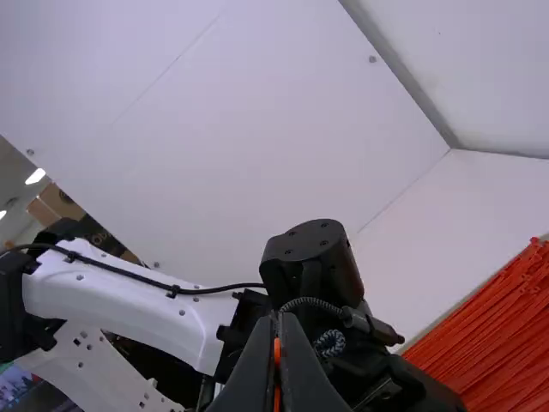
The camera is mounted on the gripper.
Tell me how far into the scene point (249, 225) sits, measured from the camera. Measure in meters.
about 0.850 m
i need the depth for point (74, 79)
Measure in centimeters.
about 74.5 cm
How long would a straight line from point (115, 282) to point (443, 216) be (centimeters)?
about 60.8 cm
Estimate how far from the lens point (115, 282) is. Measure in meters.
about 0.297 m
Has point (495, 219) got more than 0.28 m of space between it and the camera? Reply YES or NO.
YES
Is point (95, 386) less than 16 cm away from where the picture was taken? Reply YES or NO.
NO
